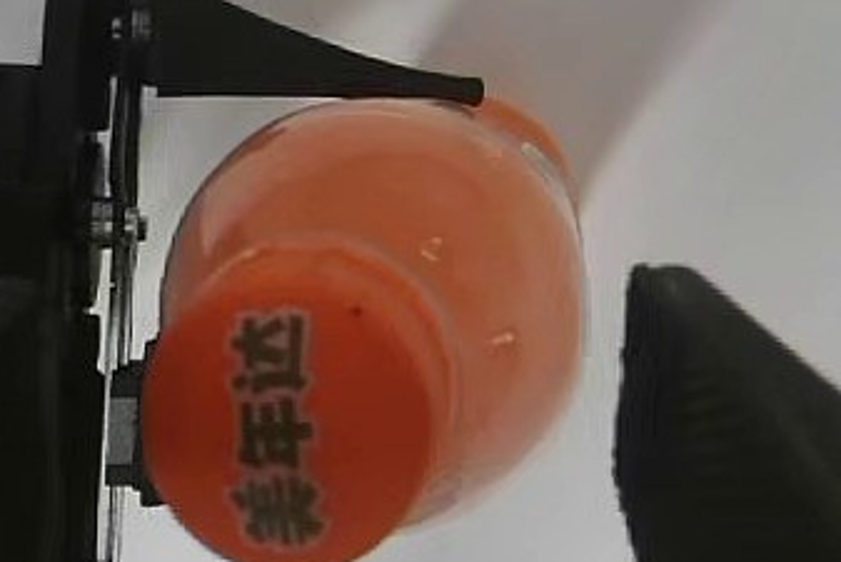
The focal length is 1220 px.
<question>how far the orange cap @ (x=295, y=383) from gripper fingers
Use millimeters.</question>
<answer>roughly 6 mm</answer>
